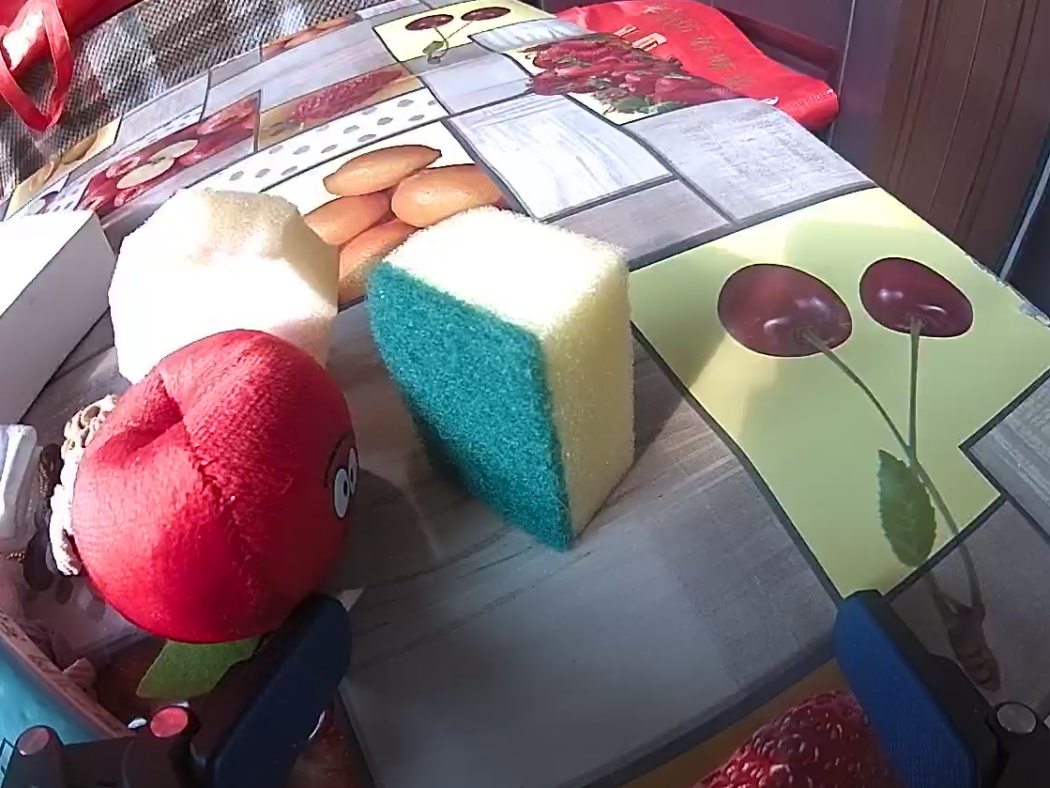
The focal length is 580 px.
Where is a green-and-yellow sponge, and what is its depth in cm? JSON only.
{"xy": [506, 385], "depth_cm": 8.9}
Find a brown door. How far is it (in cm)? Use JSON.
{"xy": [975, 28], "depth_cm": 19.9}
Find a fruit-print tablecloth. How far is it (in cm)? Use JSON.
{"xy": [834, 394], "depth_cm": 14.1}
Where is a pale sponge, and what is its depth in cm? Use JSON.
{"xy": [224, 282], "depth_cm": 10.3}
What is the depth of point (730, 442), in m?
0.14
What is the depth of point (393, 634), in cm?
11.1
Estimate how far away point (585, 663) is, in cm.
10.7
